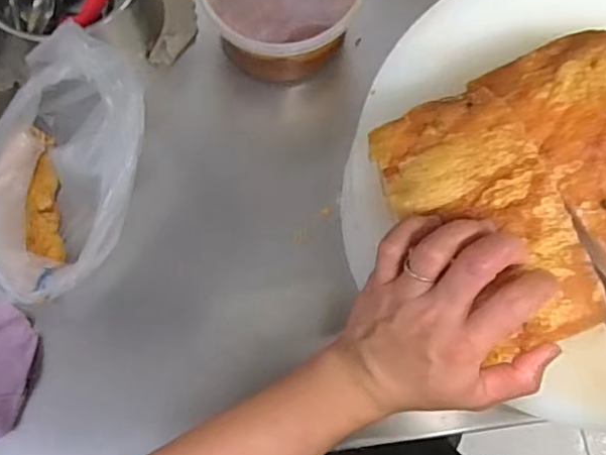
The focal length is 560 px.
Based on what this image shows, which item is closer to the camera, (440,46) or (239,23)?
(440,46)

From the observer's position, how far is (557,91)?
1.275 feet

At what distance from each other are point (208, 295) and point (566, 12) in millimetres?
401

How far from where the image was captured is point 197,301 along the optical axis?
59.6 centimetres

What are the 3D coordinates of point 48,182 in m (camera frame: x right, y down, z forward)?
(-0.246, -0.044, 0.517)

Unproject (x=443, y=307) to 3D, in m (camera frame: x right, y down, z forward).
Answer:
(0.081, 0.048, 0.346)

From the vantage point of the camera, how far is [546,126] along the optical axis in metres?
0.39

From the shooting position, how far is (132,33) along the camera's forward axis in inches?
21.65

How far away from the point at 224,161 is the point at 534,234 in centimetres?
32.1

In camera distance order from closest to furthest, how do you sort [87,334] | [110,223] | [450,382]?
[450,382] → [110,223] → [87,334]

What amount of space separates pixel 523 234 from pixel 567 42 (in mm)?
129

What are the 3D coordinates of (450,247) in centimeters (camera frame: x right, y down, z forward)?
(8.3, 1.3, 34.2)

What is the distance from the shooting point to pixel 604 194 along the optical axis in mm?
382

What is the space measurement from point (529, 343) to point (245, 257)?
0.31 meters

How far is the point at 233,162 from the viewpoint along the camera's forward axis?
593mm

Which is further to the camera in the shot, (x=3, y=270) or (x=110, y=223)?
(x=110, y=223)

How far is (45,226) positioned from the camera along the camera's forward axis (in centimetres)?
50.3

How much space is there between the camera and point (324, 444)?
14.59 inches

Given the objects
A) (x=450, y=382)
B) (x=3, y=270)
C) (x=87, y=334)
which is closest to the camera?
(x=450, y=382)

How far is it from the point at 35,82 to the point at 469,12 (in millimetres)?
358

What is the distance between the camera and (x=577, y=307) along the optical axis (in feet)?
1.22

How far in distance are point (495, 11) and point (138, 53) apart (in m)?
0.32

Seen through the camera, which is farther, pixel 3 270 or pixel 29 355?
pixel 29 355
